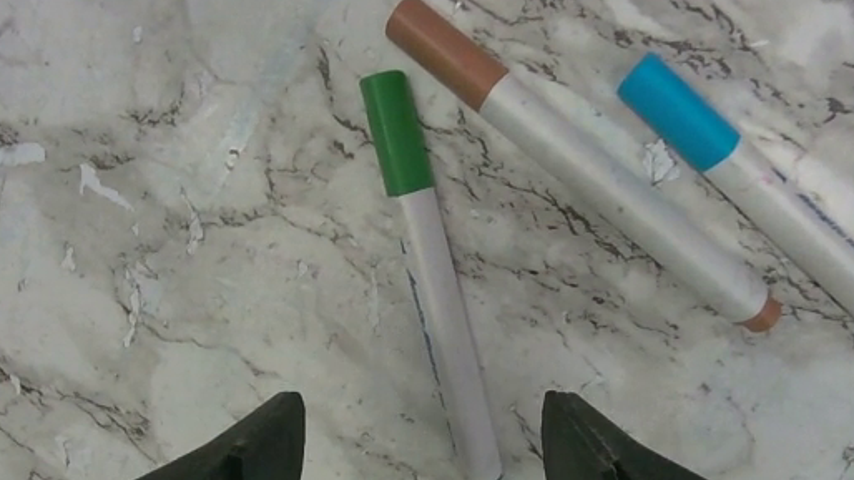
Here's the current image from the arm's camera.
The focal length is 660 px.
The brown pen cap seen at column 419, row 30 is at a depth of 6.3 inches.
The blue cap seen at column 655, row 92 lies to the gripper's right.
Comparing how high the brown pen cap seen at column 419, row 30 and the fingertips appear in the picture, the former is higher.
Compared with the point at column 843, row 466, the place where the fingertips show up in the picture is higher.
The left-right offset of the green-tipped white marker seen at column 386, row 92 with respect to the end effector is 0.4 inches to the left.
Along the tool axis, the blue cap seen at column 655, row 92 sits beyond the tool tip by 2.3 inches.
